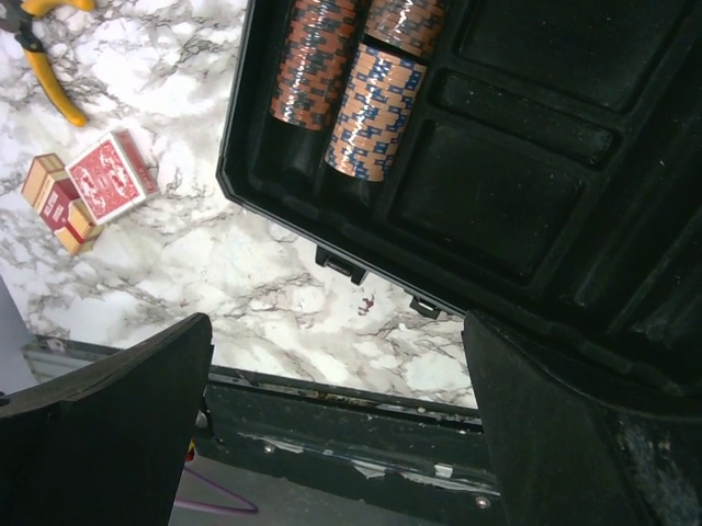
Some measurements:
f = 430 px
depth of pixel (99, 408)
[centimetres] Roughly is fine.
8 cm
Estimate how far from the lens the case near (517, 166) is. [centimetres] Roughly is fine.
25 cm
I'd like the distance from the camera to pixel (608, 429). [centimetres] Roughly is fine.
6 cm
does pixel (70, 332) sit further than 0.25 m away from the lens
Yes
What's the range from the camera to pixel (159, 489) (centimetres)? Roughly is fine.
11 cm
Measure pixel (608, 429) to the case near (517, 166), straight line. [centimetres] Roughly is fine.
21 cm
